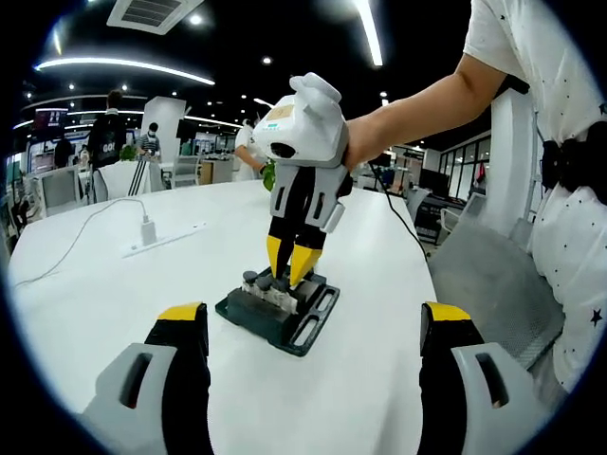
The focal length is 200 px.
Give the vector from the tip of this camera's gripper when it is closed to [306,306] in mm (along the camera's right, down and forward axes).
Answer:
(-9, 57, 138)

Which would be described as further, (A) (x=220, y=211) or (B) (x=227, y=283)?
(A) (x=220, y=211)

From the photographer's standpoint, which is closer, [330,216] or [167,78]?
[330,216]

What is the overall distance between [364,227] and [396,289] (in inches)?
14.95

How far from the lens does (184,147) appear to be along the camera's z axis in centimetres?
334.7

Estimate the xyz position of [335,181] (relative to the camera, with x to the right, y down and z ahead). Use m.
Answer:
(0.023, -0.037, 0.185)

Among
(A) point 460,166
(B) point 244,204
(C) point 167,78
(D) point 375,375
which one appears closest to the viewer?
(D) point 375,375

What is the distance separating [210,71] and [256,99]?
6.521 ft

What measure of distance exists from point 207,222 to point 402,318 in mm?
557

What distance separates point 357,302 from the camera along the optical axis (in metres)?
0.299

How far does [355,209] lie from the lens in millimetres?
1016

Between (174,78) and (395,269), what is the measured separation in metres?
5.900

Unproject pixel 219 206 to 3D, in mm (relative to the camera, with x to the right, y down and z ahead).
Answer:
(-357, -58, 729)

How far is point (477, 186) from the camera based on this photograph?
2.137m

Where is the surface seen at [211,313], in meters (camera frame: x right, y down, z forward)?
(-0.134, 0.125, 0.226)

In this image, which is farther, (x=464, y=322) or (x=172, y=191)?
(x=172, y=191)

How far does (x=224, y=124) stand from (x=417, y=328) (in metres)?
6.951

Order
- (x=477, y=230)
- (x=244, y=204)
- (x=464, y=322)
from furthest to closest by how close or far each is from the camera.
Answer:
1. (x=244, y=204)
2. (x=477, y=230)
3. (x=464, y=322)

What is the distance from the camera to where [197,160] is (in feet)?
9.482

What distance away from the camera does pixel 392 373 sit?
0.542 feet

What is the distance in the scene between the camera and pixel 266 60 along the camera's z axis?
9.759ft

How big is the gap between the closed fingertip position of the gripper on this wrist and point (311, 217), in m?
0.099

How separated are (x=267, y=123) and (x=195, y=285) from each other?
267 millimetres

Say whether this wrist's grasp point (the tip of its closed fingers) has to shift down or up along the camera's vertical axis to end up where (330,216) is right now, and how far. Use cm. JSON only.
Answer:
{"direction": "up", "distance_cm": 6.3}

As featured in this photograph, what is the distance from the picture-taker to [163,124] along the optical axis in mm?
4171

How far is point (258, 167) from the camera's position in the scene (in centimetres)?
157.2

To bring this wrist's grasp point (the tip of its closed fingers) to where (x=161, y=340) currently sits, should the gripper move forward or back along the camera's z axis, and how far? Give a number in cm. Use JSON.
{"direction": "back", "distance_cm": 6.0}
